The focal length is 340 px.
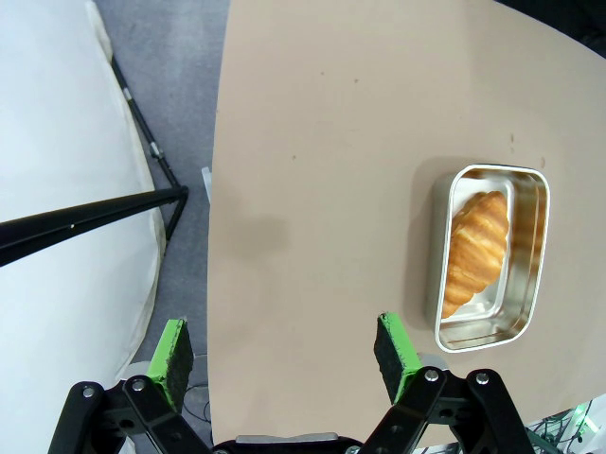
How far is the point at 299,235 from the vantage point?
333 millimetres

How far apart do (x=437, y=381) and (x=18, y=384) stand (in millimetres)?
723

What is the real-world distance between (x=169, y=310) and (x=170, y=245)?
268 millimetres

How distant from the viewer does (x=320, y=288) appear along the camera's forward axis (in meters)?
0.345

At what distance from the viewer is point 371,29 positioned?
29.6cm

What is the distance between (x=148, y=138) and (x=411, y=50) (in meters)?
1.081

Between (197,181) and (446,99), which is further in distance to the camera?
(197,181)

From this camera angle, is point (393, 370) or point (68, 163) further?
point (68, 163)

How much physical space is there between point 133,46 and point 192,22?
0.803 feet

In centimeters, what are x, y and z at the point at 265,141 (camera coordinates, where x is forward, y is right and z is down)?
(31.3, -2.8, -8.7)

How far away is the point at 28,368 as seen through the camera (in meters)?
0.491

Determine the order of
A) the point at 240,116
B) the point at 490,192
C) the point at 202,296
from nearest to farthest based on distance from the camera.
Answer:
the point at 240,116 < the point at 490,192 < the point at 202,296

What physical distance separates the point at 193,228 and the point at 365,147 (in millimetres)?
1010

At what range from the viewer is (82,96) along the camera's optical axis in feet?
2.686

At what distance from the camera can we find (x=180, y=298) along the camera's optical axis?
1275mm

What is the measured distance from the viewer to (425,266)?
0.347m

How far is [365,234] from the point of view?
0.336 m

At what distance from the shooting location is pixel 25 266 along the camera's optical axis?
1.612 ft

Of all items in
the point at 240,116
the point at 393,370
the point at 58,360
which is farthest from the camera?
the point at 58,360

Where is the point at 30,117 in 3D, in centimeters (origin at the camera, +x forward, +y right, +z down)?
(55.4, -57.2, -25.2)

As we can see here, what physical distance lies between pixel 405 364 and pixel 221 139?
26.8cm

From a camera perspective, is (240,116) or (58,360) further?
(58,360)

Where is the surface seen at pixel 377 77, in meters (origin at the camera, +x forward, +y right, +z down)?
(0.306, 0.080, -0.154)
